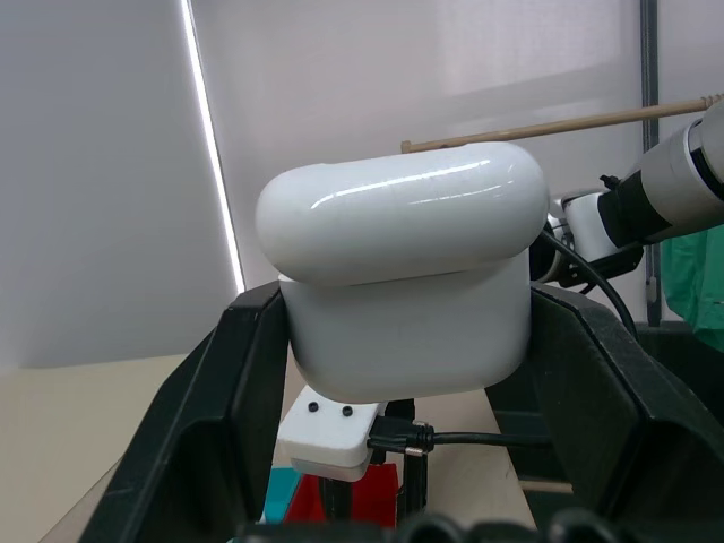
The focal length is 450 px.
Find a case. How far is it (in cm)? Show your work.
Position in the image: (402, 284)
Endpoints: (282, 291), (527, 260)
Size in pixels = √((527 - 282)² + (291 - 260)²) = 247 px
Physical size ≈ 4.8 cm
Depth = focal length × physical size / size in pixels = 450 × 4.8 / 247 = 8.7 cm
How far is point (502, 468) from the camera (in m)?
0.33
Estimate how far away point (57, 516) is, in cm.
36.6
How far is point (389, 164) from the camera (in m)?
0.08
